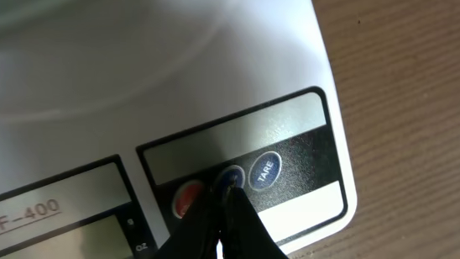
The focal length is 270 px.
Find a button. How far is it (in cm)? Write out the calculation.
Pixel: (264, 171)
Edge pixels: (255, 190), (274, 152)
Span in the image = √((274 − 255)² + (190 − 152)²) = 42 px
Real span ≈ 1.5 cm
Distance from the camera = focal length × real span / span in the image = 270 × 1.5 / 42 = 9.6 cm
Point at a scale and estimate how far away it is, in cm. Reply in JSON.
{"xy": [143, 90], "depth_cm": 8.7}
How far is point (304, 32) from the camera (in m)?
0.10
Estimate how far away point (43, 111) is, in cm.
8.3
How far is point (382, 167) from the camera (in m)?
0.13
